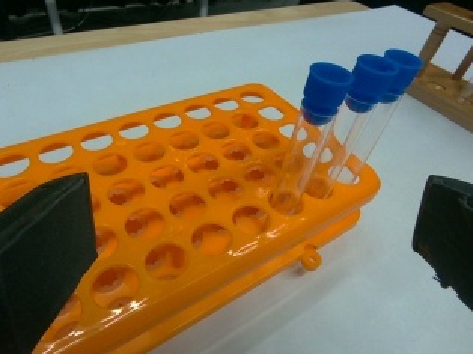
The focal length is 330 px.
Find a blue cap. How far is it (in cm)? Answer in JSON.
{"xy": [330, 79], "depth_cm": 12.0}
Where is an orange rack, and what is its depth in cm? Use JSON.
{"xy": [180, 160], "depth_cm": 18.2}
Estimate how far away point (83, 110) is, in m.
0.28
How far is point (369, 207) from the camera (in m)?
0.24
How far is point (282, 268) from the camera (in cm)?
17.6
